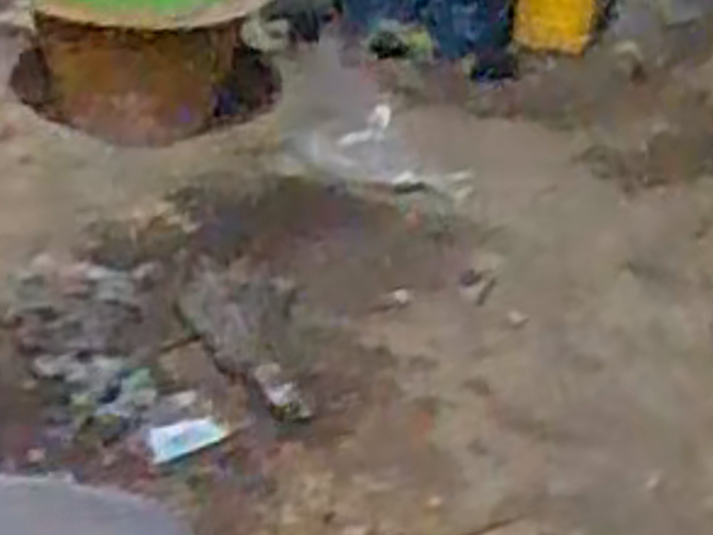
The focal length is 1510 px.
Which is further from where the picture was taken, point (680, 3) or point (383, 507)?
point (680, 3)

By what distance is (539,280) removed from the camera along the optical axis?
53.86 inches

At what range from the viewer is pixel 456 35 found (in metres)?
1.790

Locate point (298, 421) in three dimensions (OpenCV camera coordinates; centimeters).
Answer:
(-4.5, 12.1, 120.0)

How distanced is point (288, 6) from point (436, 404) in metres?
0.640

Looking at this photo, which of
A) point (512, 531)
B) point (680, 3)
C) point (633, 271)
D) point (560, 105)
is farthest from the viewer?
point (680, 3)

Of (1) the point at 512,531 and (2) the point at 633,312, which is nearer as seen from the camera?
(1) the point at 512,531

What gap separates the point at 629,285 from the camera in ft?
4.531

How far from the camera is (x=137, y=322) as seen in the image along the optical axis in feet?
4.182

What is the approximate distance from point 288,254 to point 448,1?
52.0cm

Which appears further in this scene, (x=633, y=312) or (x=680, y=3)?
(x=680, y=3)

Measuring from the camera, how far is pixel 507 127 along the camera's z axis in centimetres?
158.4

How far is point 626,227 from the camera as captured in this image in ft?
4.762

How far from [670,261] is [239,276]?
40.7cm

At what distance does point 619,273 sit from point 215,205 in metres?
0.389

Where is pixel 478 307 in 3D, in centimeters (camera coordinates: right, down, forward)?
(10.8, 3.6, 133.5)

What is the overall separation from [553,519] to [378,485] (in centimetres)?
13.5

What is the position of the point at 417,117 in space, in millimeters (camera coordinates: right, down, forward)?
(64, -159, 1597)

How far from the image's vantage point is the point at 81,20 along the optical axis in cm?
156.8

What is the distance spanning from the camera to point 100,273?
1309 mm

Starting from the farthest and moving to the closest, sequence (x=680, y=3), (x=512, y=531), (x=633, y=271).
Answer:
(x=680, y=3) > (x=633, y=271) > (x=512, y=531)

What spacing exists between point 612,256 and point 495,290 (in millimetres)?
128

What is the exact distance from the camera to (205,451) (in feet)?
3.828
